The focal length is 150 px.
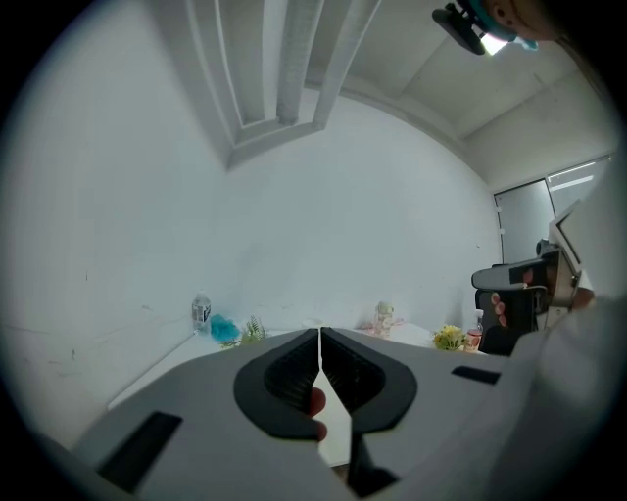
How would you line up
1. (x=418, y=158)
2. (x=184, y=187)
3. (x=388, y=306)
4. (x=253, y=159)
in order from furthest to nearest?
1. (x=418, y=158)
2. (x=253, y=159)
3. (x=388, y=306)
4. (x=184, y=187)

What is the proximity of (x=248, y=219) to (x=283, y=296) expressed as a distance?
1.398ft

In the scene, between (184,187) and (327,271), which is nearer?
(184,187)

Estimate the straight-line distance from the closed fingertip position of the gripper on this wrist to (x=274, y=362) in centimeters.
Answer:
5.7

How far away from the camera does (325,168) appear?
80.0 centimetres

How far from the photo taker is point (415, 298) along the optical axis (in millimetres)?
861

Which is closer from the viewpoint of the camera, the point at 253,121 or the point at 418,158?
the point at 253,121

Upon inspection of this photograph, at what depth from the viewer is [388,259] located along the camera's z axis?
834 mm

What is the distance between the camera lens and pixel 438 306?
2.974ft

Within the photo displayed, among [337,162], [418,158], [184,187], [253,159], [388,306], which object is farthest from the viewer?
[418,158]

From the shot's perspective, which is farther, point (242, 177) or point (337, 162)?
point (337, 162)

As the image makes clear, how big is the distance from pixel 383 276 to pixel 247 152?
1.08 meters

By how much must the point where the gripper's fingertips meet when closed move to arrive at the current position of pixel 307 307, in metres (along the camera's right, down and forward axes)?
(-0.054, 0.228, 0.612)

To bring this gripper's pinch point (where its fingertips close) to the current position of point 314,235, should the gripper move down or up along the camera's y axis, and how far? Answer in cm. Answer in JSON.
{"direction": "up", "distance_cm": 14.2}

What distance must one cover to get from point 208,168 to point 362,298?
1.01m

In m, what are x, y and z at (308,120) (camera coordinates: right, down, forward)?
(-0.055, -0.898, 0.808)

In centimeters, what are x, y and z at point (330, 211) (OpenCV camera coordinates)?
(7.8, -22.1, 78.4)

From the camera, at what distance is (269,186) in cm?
73.0

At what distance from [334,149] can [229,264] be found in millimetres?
913

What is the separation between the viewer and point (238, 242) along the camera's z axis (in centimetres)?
67.9

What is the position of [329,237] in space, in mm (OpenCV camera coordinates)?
(71, -80, 772)

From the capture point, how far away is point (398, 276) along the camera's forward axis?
842 mm

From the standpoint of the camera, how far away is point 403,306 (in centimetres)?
83.6

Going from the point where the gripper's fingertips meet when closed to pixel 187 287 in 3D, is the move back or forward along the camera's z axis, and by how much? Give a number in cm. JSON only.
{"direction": "forward", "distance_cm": 35.8}

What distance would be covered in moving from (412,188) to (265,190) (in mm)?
1016

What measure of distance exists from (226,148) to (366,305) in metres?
1.17

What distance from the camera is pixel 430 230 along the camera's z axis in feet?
3.06
